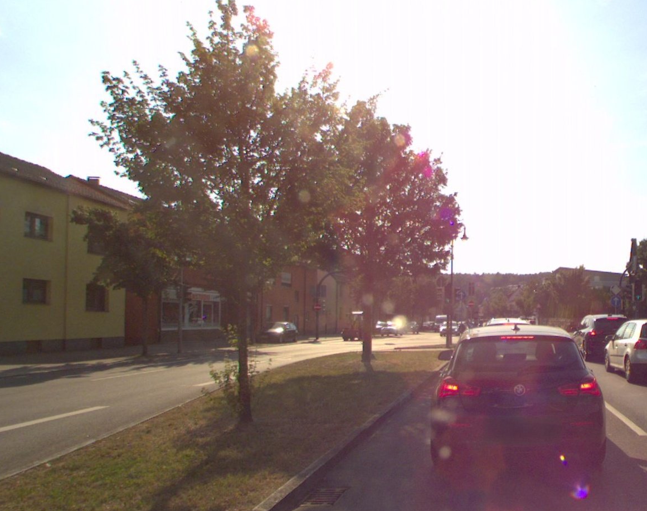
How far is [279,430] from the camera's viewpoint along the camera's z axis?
7035 mm

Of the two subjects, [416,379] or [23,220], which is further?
[23,220]

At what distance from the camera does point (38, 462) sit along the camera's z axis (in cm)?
679

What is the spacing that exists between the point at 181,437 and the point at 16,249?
72.3 feet

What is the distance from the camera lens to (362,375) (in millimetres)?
13963

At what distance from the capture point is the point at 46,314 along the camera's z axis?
27.8 meters

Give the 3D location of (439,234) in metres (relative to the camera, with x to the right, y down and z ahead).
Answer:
(3.67, -0.66, 16.62)

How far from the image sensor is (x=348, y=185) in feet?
28.1

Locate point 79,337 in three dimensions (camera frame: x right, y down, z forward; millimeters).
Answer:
(-10508, 3974, 29360)

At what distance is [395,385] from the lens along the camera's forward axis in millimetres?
11271

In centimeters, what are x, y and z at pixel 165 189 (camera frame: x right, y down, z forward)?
(-158, -68, 689)

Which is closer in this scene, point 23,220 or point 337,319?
point 23,220

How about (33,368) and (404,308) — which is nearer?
(33,368)

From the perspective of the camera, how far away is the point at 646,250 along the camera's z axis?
4747 centimetres

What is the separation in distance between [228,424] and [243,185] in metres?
3.24

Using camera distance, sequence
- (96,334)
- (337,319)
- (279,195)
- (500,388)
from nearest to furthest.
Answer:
(500,388) < (279,195) < (96,334) < (337,319)

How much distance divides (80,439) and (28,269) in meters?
20.9

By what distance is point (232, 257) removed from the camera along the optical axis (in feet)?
25.7

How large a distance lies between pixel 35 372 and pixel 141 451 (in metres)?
15.1

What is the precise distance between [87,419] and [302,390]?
11.4 ft

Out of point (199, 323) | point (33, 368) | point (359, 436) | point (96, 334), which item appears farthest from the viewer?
point (199, 323)

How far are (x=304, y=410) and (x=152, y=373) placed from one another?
1073 centimetres

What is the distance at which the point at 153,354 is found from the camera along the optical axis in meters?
27.9
